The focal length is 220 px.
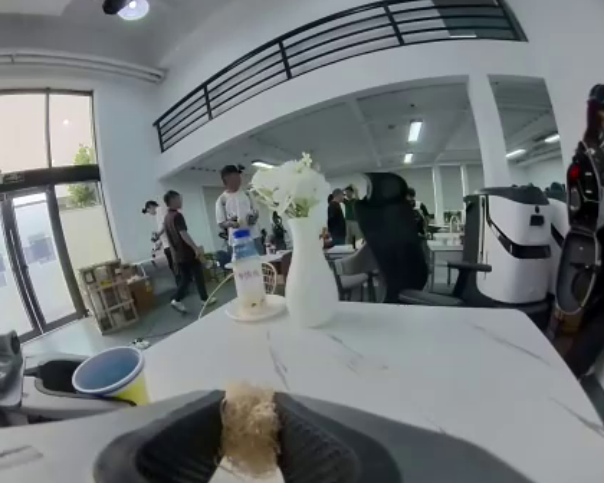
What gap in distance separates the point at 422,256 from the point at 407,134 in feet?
13.740

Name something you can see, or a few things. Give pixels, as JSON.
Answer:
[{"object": "brush", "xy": [252, 433]}]

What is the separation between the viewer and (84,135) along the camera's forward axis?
267.2 centimetres

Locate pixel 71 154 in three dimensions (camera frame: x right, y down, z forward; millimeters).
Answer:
(-3843, -1805, 2462)

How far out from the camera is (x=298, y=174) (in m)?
0.335

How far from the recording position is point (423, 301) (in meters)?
0.750

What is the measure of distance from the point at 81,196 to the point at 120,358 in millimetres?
4483

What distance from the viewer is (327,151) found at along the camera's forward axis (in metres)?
5.148

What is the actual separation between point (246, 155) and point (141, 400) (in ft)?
16.669

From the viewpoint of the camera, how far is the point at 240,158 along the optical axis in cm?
475.8

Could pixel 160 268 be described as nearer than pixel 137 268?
No

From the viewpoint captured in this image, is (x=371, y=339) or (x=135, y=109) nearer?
(x=371, y=339)

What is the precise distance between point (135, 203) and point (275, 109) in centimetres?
296.2

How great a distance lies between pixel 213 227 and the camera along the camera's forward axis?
200.59 inches

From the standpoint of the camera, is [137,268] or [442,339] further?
[137,268]

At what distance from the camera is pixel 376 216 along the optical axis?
1077mm

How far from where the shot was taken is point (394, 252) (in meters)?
1.084

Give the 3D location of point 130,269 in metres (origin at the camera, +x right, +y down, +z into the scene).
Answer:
(-2.831, 0.367, 2.882)
